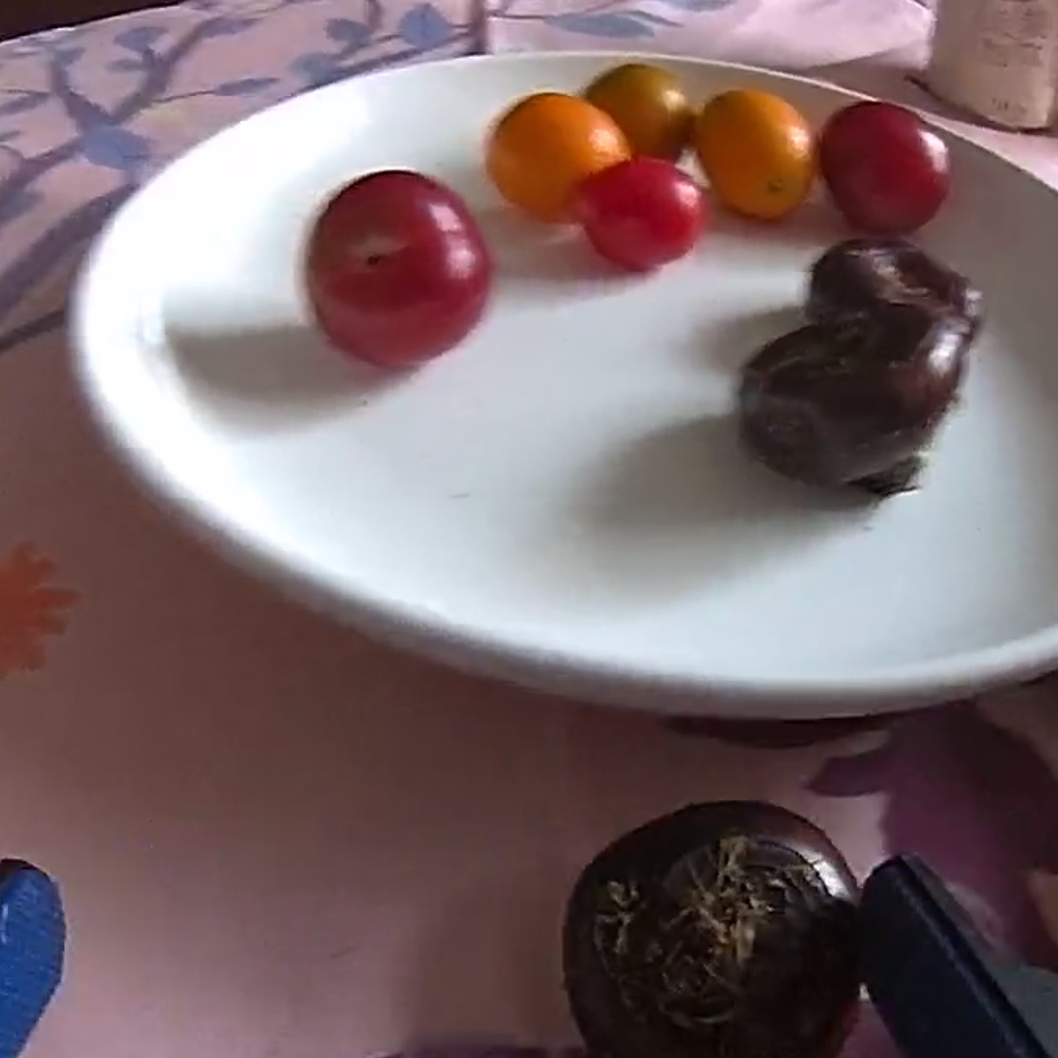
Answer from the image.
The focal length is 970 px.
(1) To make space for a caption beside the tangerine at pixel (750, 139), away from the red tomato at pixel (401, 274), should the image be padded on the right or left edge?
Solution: Right
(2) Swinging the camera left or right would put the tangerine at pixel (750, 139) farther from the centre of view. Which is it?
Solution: Left
